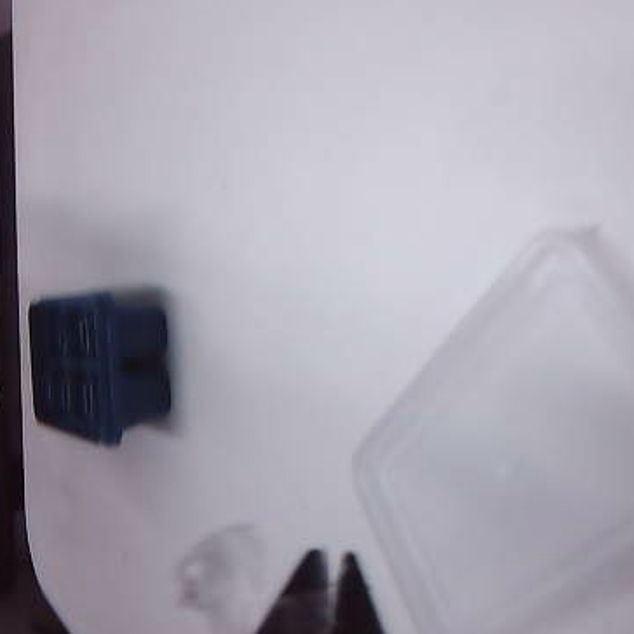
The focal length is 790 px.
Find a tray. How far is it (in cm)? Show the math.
Location: (98, 366)
Edge pixels: (96, 292), (106, 445)
Size in the image = √((106 - 96)² + (445 - 292)²) = 153 px
True size ≈ 6.8 cm
Depth = focal length · true size / size in the image = 790 · 6.8 / 153 = 35.1 cm
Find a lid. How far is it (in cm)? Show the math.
Location: (568, 451)
Edge pixels: (474, 306), (629, 570)
Size in the image = √((629 - 474)² + (570 - 306)²) = 306 px
True size ≈ 7.3 cm
Depth = focal length · true size / size in the image = 790 · 7.3 / 306 = 18.8 cm
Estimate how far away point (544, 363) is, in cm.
19.4
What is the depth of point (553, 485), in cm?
19.3
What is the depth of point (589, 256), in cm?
18.2
